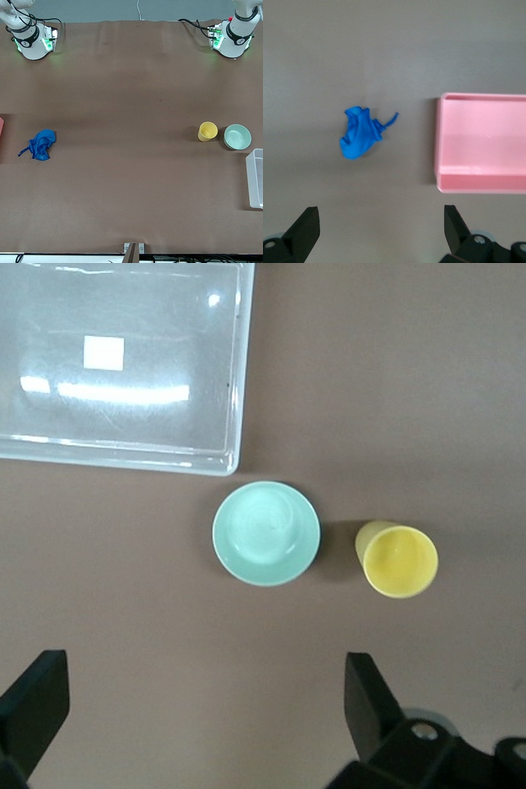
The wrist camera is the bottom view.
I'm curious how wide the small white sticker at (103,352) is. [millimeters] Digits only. 45
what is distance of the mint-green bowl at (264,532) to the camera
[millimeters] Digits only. 569
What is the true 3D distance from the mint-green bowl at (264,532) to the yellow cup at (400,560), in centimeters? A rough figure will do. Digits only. 16
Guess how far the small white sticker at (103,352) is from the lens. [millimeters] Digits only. 537
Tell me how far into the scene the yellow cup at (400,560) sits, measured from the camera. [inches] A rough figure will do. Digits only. 21
